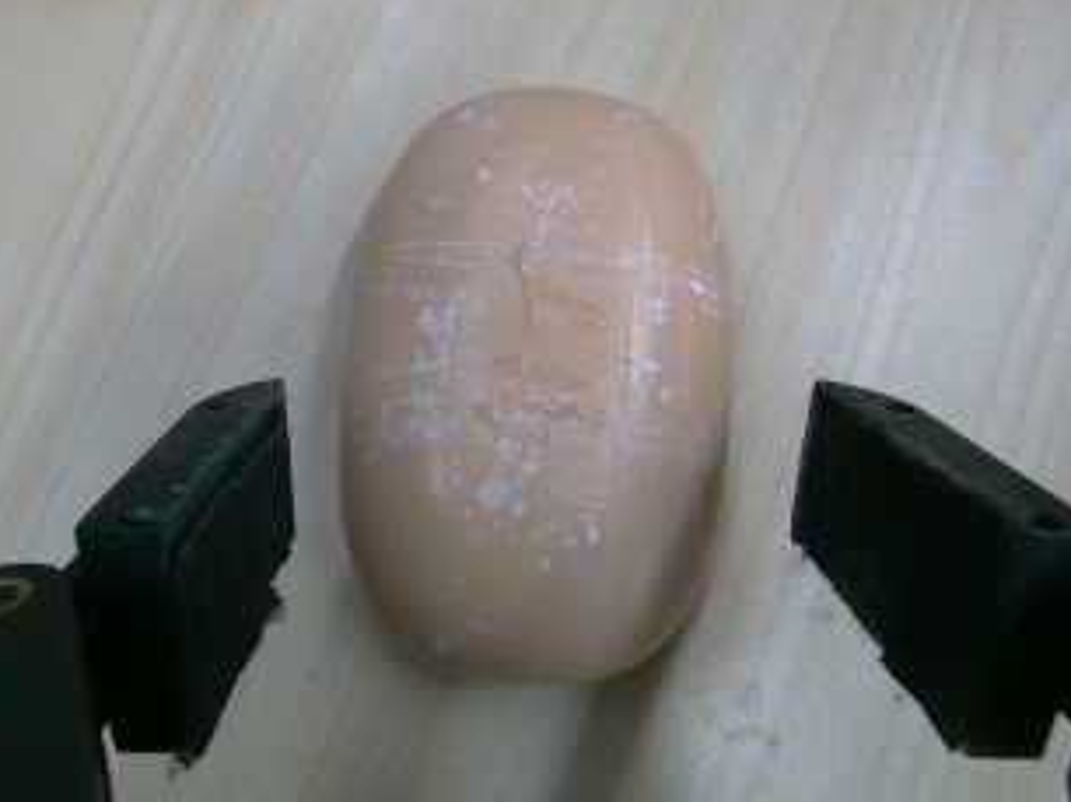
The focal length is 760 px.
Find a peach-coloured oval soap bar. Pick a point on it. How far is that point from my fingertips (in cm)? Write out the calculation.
Where the fingertips would meet: pixel (544, 432), depth ≈ 11.4 cm
Peach-coloured oval soap bar: pixel (533, 418), depth ≈ 10.4 cm
Ahead = object depth − fingertip depth = 10.4 − 11.4 = -1.0 cm
Right of the fingertips ≈ -0.2 cm
Down from the fingertips ≈ -0.3 cm
Distance = √(ahead² + right² + down²) = √((-1.0)² + (-0.2)² + (-0.3)²) = 1.1 cm
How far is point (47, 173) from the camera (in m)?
0.14
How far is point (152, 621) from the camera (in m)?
0.07
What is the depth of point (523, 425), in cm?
10.4
